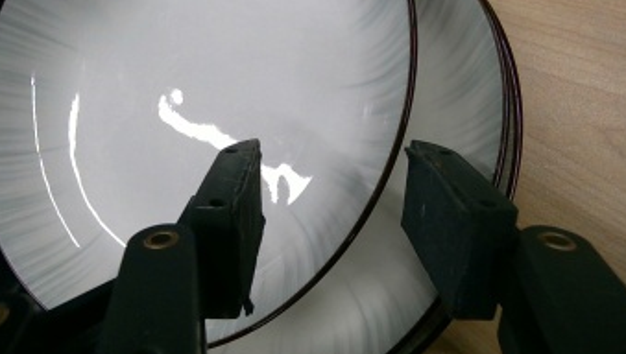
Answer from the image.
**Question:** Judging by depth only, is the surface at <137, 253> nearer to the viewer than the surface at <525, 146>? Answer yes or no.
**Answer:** yes

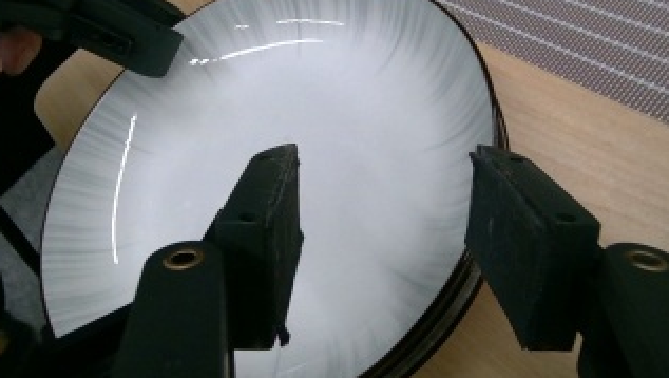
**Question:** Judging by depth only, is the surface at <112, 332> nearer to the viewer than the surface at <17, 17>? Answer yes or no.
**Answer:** yes

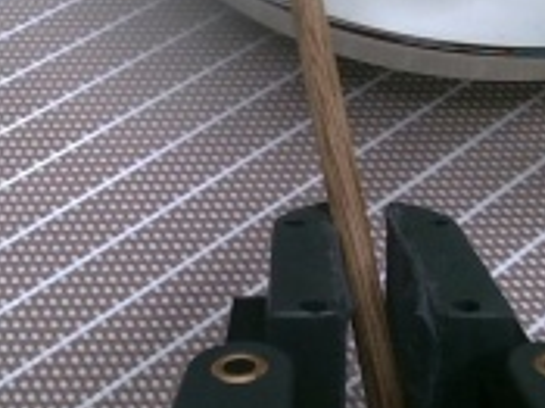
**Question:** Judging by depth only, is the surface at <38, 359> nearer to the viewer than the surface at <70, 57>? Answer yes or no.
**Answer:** yes

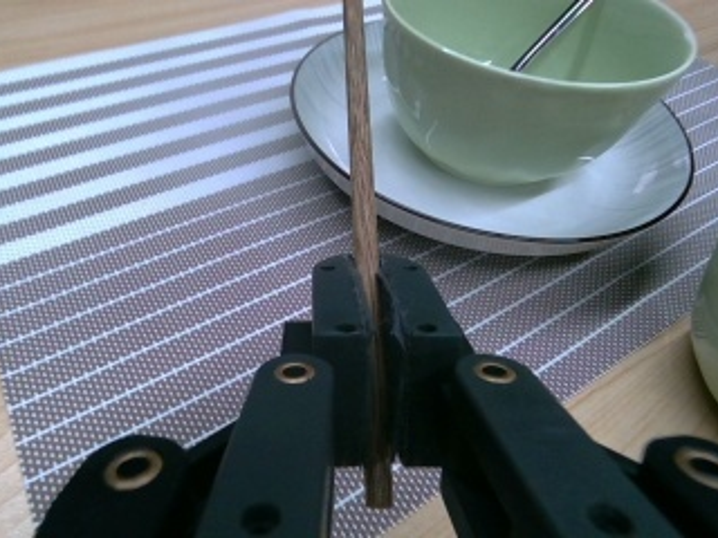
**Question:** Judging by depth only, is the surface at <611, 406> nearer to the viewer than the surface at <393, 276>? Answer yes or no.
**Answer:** no

